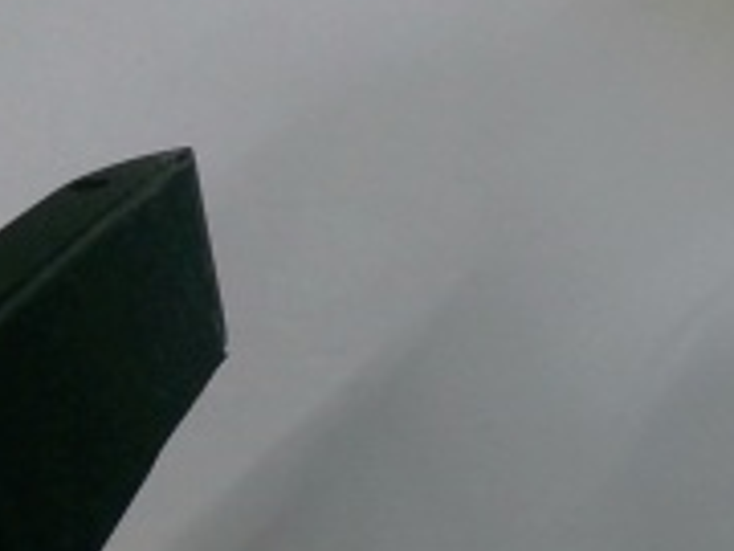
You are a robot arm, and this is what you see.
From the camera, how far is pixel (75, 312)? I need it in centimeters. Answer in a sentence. Pixel (75, 312) lies at roughly 8.0 cm from the camera.
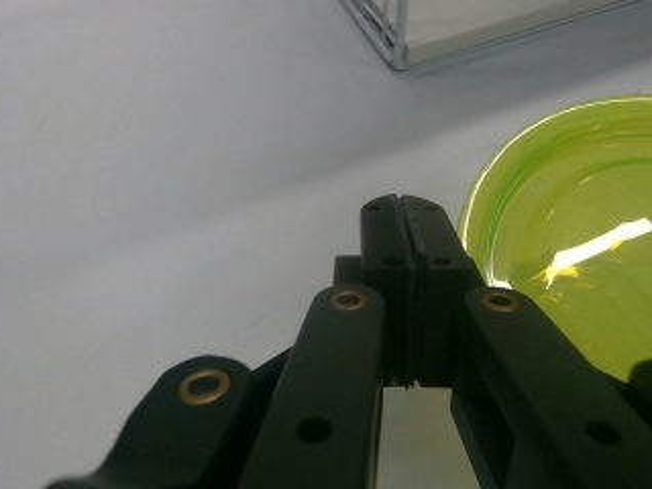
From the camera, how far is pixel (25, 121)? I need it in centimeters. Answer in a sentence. Pixel (25, 121) lies at roughly 21.7 cm from the camera.
